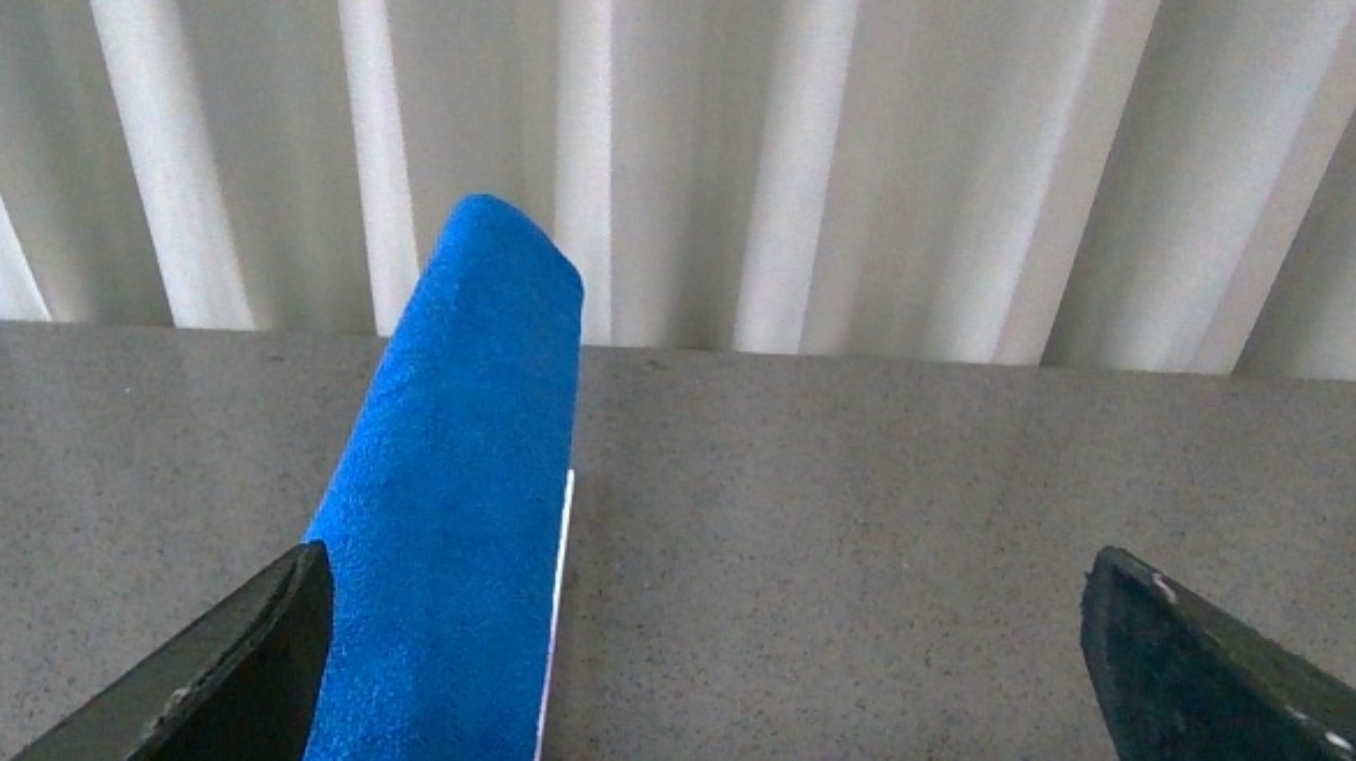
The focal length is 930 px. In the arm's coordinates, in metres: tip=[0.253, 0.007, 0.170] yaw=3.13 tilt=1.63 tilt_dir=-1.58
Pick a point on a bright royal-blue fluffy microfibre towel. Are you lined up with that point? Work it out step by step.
Bright royal-blue fluffy microfibre towel: at (454, 584)
Spot straight below the gripper: below the picture
Gap right in the picture ≈ -0.055 m
Gap up in the picture ≈ 0.146 m
Picture right, in the arm's axes = (cos(yaw), sin(yaw)) = (cos(3.13), sin(3.13)) = (-1.000, 0.012)
Picture up, in the arm's axes = (-sin(yaw), cos(yaw)) = (-0.012, -1.000)
Move = gap right × picture right + gap up × picture up = -0.055 × (-1.000, 0.012) + 0.146 × (-0.012, -1.000) = (0.053, -0.147) m
Target = tip + move = (0.253, 0.007) + (0.053, -0.147) = (0.306, -0.140) m
Length of the move = √(0.053² + (-0.147)²) = 0.156 m
Lined up (within 0.02 m)? 0.156 ≥ 0.02, so no
